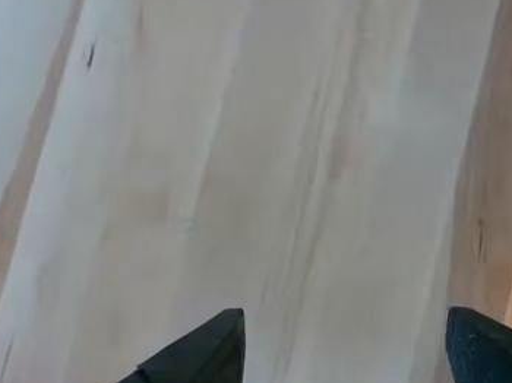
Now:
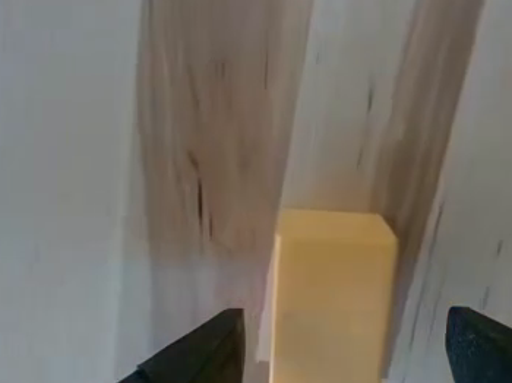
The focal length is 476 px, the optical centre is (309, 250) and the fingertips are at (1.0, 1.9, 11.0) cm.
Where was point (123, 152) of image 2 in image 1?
[445, 214]
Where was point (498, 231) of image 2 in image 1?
out of view
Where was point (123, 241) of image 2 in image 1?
[436, 259]
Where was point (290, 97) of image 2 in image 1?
out of view
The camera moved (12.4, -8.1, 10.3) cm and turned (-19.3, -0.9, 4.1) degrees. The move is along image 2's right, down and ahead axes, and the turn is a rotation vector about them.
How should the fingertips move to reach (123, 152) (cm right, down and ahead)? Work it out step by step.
Same point in image 1: (445, 214)
Lens distortion: small
Corrected for the turn = (445, 214) rotated by (19.3, 0.9, -4.1) degrees = (457, 30)
Parallax in x = 457 − 123 = 334 px
Pixels from centre = 457 − 309 = 148 px
Depth = (focal length × move right − pixels from centre × move ahead) / parallax = (476 × 12.4 − 148 × 10.3) / 334 = (5902.4 − 1524.4) / 334 = 4378 / 334 = 13.1 cm
Right of the camera = (x − centre x) × depth / focal length = (123 − 309) × 13.1 / 476 = -5.1 cm
Down from the camera = (y − centre y) × depth / focal length = (152 − 250) × 13.1 / 476 = -2.7 cm
From the fingertips = (right, down, depth) − fingertips = (-5.1, -2.7, 13.1) − (1.0, 1.9, 11.0) = (-6.1, -4.6, 2.1) cm
Between the fingers? no
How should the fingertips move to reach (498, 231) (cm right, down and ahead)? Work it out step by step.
Same point in image 1: out of view, so can't triangulate
Depth by eye ≈ 14.1 cm
Right of the camera = (x − centre x) × depth / focal length = (498 − 309) × 14.1 / 476 = 5.6 cm
Down from the camera = (y − centre y) × depth / focal length = (231 − 250) × 14.1 / 476 = -0.6 cm
From the fingertips = (right, down, depth) − fingertips = (5.6, -0.6, 14.1) − (1.0, 1.9, 11.0) = (4.6, -2.5, 3.1) cm
Between the fingers? no
